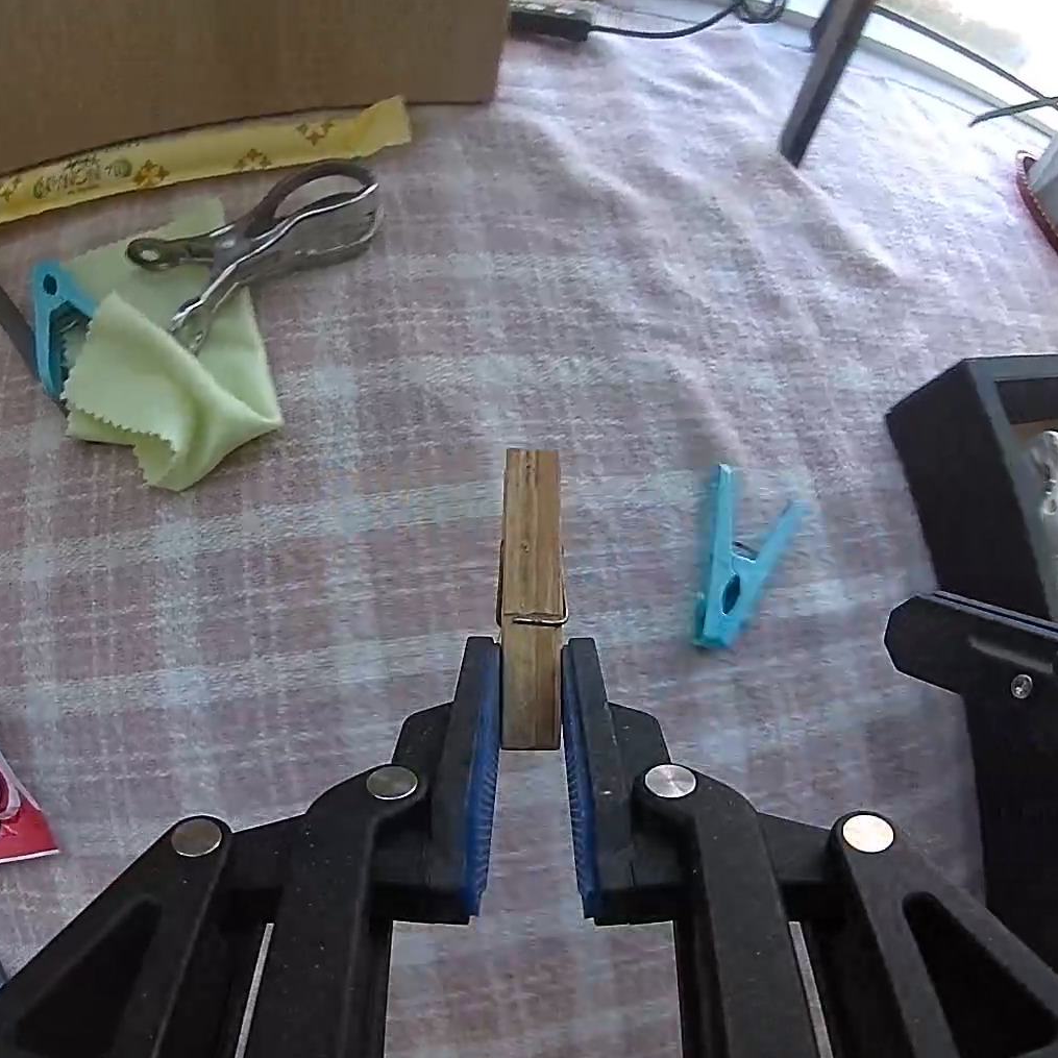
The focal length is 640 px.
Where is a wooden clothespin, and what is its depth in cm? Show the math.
Position in the image: (529, 565)
Endpoints: (531, 450), (531, 748)
Apparent size = 748 − 450 = 298 px
True size ≈ 5.9 cm
Depth = focal length × true size / apparent size = 640 × 5.9 / 298 = 12.7 cm
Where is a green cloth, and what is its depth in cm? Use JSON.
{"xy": [140, 391], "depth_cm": 16.5}
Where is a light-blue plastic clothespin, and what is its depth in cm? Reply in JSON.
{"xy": [737, 574], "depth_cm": 18.4}
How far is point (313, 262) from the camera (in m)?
0.197
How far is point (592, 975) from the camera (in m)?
0.141
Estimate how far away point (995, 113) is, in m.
0.343
